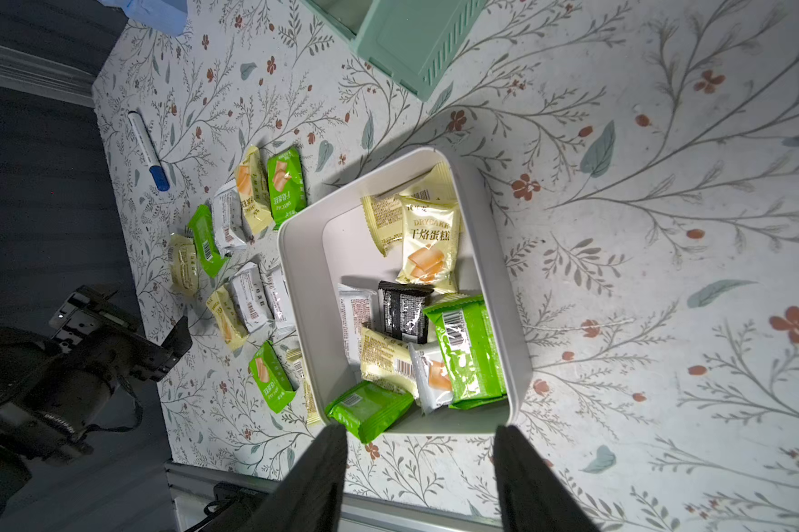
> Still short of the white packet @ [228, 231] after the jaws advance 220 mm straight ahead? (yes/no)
yes
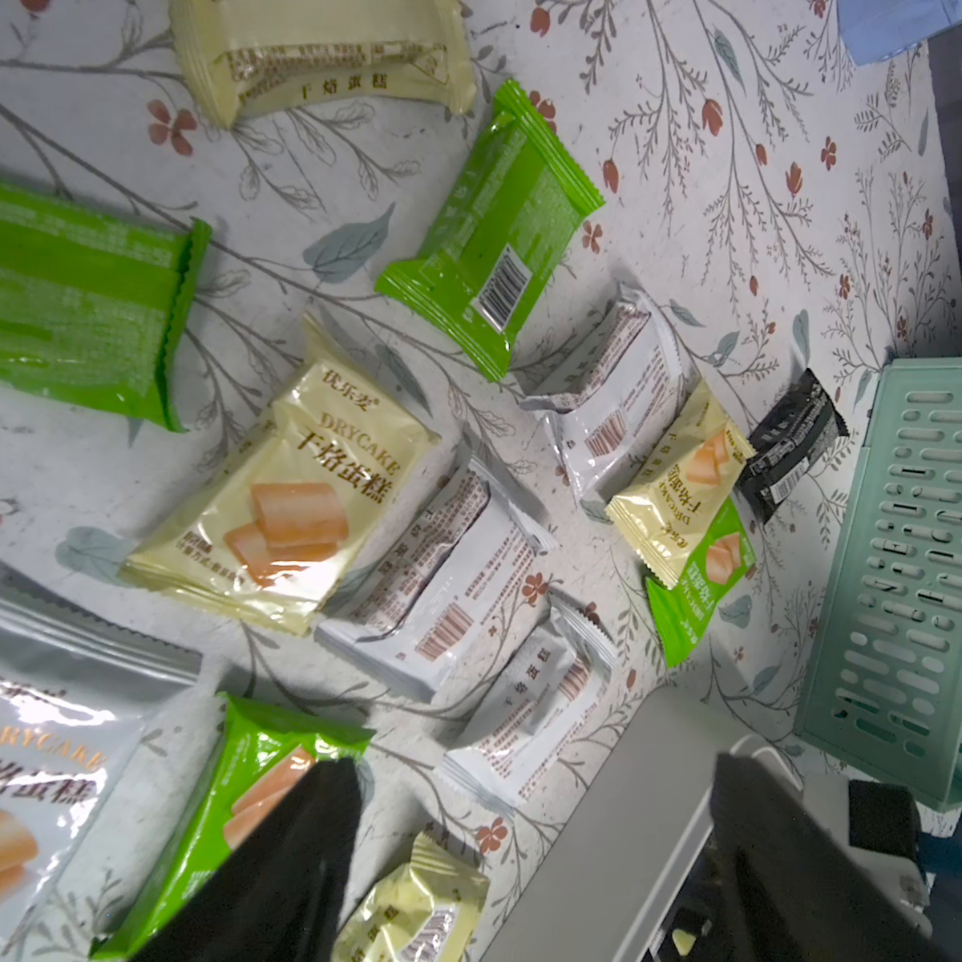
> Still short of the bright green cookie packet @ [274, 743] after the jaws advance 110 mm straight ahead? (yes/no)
no
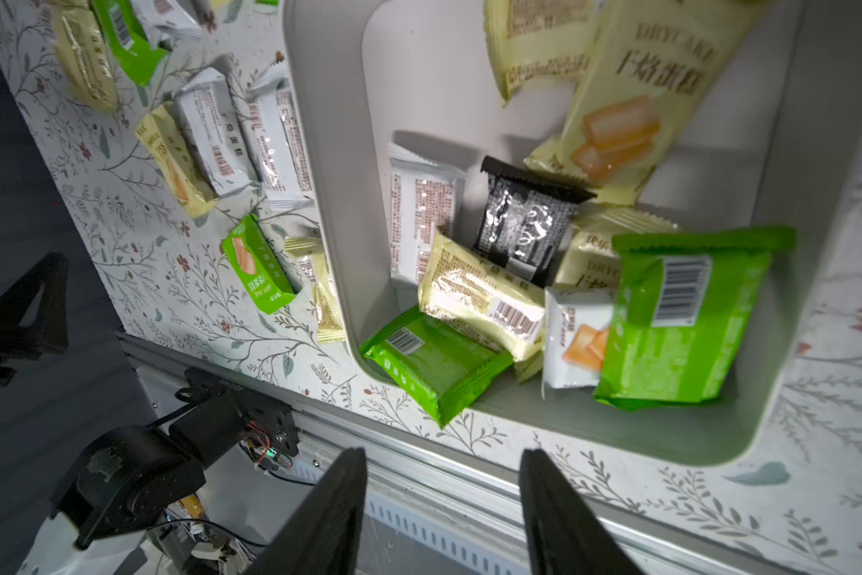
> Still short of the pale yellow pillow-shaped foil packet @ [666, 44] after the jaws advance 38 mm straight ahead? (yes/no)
yes
